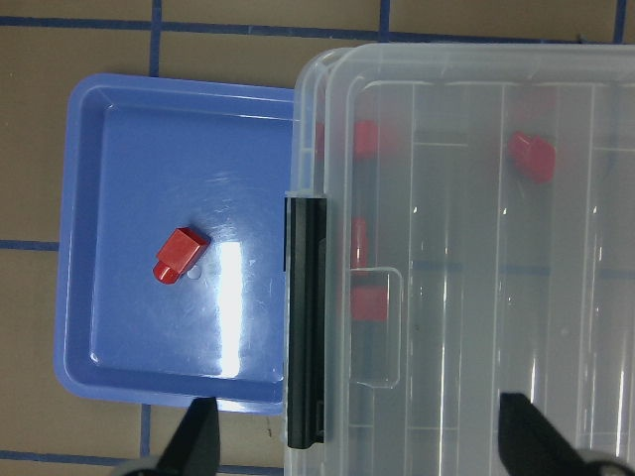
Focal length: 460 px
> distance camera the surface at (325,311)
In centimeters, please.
31.5 cm
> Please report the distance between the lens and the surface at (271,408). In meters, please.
0.472 m
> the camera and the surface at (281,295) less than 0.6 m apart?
Yep
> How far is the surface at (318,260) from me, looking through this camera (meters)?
0.311 m
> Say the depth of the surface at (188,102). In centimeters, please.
46.3 cm
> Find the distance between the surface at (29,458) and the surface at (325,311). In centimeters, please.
42.2 cm
